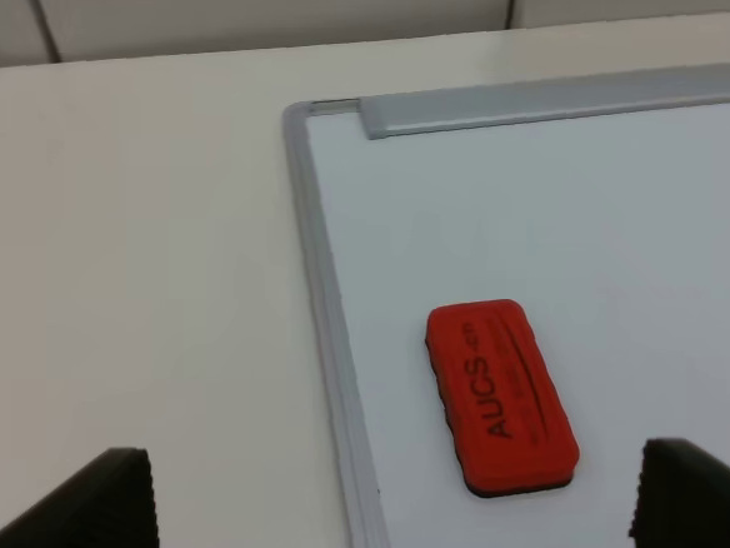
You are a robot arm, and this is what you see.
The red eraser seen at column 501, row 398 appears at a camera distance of 396 mm.
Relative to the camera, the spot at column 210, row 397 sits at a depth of 414 mm.
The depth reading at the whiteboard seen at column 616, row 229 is 504 mm.
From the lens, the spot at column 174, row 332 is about 442 mm away.
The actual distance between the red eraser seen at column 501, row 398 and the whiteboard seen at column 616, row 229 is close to 171 mm.
